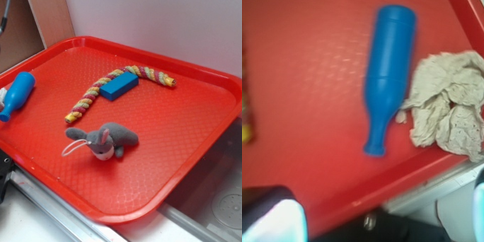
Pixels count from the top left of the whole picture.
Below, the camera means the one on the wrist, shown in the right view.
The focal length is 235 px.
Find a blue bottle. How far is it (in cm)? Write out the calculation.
Position in the image: (386, 73)
Edge pixels: (375, 155), (398, 5)
Size in pixels = sqrt((398 - 375)**2 + (155 - 5)**2) = 152 px
True size ~ 10.9 cm
Distance = focal length * true size / size in pixels = 235 * 10.9 / 152 = 16.9 cm
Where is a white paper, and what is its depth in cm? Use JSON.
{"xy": [451, 103], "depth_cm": 17.2}
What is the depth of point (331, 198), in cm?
19.0
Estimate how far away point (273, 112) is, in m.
0.189
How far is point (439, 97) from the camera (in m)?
0.172
